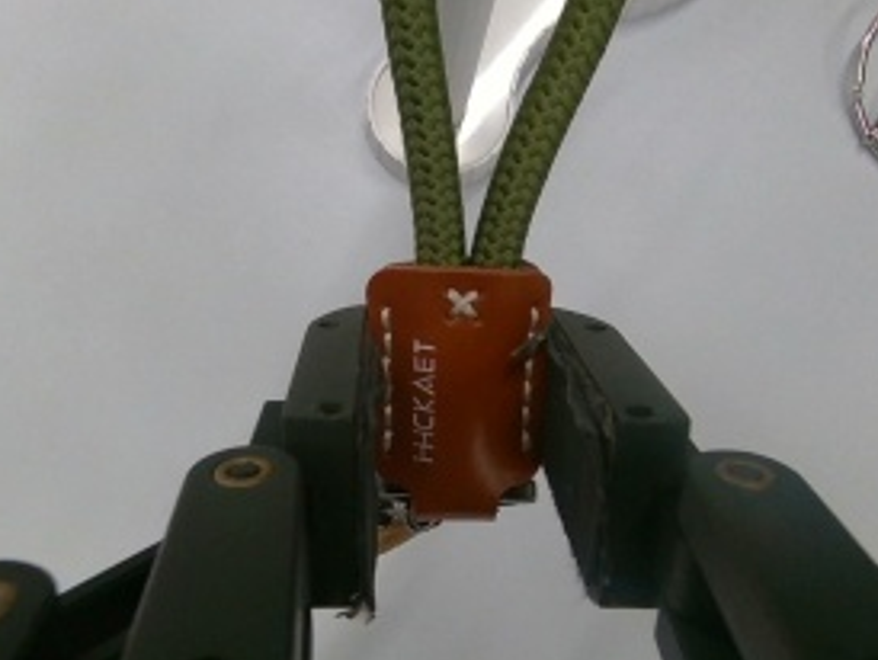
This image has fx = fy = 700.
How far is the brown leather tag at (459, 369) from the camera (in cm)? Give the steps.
Real span ~ 3.7 cm
Endpoints: (459, 267), (459, 517)
Apparent span = 517 - 267 = 250 px
Distance from the camera = focal length * real span / apparent span = 700 * 3.7 / 250 = 10.4 cm
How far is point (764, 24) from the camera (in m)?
0.298
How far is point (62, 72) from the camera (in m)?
0.275
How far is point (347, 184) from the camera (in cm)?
27.8
